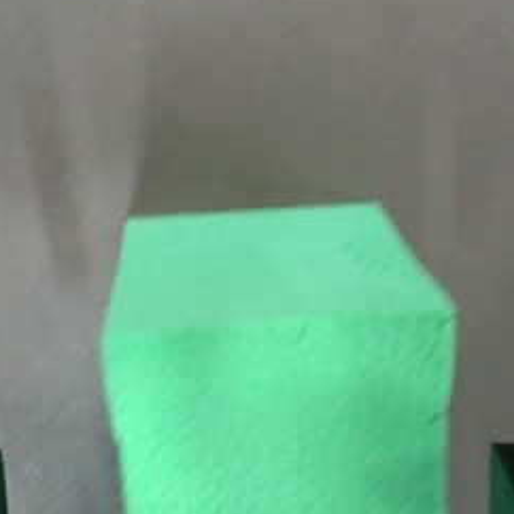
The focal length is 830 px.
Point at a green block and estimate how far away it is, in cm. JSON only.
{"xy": [281, 338], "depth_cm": 12.5}
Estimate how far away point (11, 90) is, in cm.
17.9
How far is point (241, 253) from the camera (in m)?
0.154
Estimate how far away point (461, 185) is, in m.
0.197
